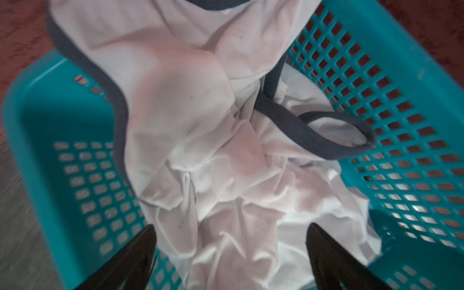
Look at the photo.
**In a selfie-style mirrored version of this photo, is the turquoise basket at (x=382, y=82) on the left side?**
Yes.

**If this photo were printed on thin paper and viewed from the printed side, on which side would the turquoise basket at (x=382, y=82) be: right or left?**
Right.

